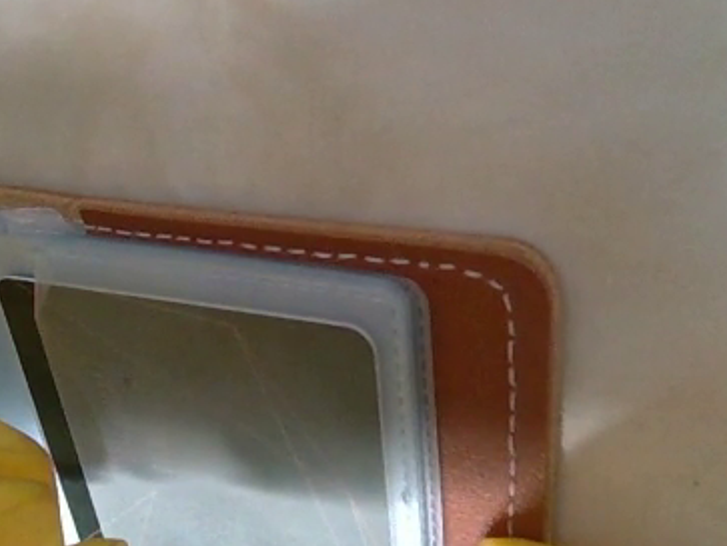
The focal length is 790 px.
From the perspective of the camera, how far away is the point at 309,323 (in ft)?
0.29

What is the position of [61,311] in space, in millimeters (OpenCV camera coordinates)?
(-41, 5, 104)

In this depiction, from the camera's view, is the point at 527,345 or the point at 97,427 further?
the point at 97,427

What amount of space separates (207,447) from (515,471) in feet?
0.13

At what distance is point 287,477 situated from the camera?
0.327 feet

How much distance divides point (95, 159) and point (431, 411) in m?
0.05

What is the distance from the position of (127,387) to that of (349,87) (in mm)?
53

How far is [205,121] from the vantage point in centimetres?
8.6

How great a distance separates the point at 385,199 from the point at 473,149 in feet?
0.04

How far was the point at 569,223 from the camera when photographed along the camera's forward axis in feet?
0.24

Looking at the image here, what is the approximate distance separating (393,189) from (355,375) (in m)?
0.02

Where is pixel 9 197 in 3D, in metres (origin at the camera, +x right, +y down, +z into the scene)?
(-0.048, -0.010, 0.104)

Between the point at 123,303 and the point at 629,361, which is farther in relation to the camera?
the point at 123,303

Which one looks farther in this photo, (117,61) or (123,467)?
(123,467)

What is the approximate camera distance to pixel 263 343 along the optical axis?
0.299 ft

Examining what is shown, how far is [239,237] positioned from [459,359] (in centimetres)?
2.8

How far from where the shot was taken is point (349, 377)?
0.09 metres

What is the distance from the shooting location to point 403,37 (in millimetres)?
72

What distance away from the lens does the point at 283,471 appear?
0.10m

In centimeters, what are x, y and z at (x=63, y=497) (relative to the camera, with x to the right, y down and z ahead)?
(-4.8, 3.6, 12.3)

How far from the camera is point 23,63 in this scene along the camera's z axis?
95 millimetres
